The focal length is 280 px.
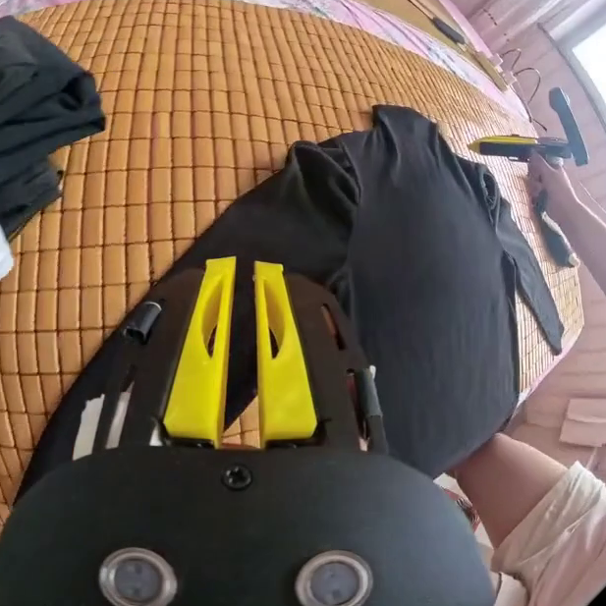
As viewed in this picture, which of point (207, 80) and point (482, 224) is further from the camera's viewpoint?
point (482, 224)

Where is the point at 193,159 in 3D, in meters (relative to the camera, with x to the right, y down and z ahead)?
(-0.116, -0.156, 0.259)

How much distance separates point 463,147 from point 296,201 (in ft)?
1.56

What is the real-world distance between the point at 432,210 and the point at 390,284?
0.17 meters

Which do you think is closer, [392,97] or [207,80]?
[207,80]

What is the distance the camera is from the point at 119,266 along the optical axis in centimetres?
22.4

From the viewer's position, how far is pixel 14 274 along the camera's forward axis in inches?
6.78

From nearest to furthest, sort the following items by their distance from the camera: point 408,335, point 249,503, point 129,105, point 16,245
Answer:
point 249,503 < point 16,245 < point 129,105 < point 408,335

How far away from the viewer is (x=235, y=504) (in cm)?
4.6

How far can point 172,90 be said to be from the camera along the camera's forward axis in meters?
0.25

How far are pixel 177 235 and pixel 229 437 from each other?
0.21 metres

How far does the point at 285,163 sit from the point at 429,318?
0.29 meters

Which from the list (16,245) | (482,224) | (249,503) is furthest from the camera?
(482,224)

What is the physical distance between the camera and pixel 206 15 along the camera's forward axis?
0.904 feet

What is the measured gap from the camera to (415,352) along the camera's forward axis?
1.208ft

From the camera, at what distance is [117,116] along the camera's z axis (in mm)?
218

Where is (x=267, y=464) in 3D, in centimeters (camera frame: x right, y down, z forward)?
(-0.6, 3.4, 5.3)

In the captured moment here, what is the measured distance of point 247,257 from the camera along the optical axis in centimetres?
27.4

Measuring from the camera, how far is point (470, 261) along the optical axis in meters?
0.44

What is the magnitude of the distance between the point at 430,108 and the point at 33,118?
667 millimetres

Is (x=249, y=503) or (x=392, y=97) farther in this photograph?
(x=392, y=97)

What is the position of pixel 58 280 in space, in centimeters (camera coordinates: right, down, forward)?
(-23.2, -1.3, 19.6)

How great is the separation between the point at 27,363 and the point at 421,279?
487 mm
